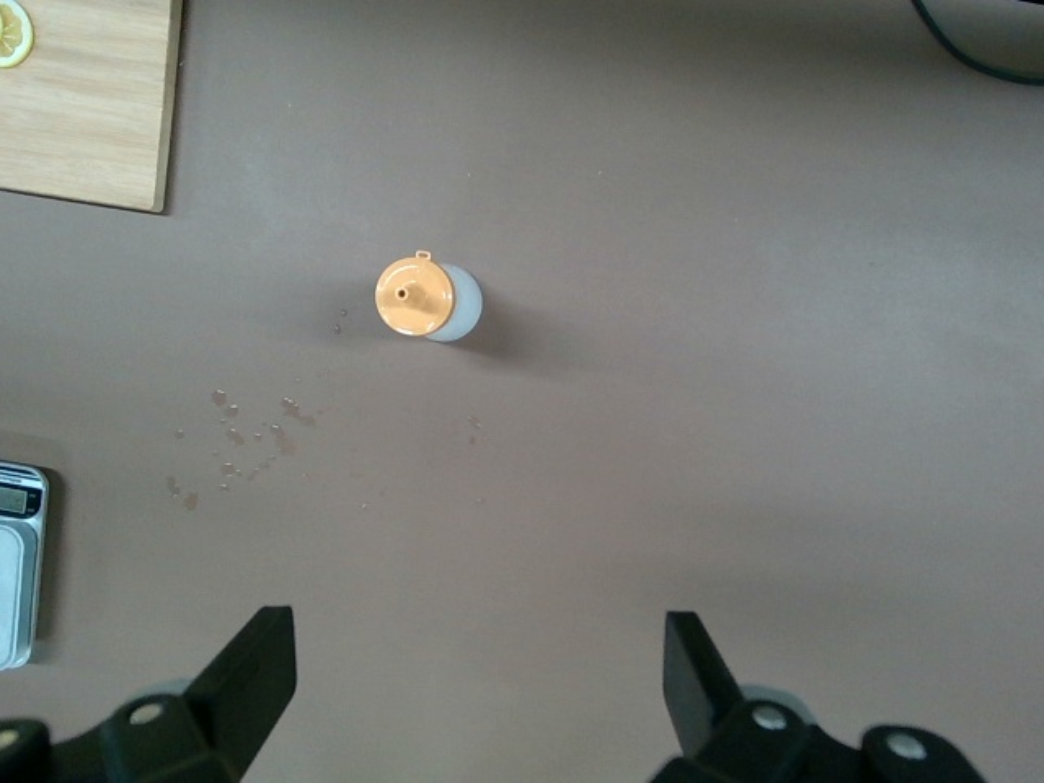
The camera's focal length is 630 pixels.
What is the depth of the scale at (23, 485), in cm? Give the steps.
True span: about 19.4 cm
Edge pixels: (23, 465), (23, 663)
Apparent span = 663 - 465 = 198 px
Depth = focal length * true span / apparent span = 630 * 19.4 / 198 = 61.7 cm
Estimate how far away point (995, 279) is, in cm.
57.5
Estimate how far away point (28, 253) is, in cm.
59.0
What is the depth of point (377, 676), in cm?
62.9
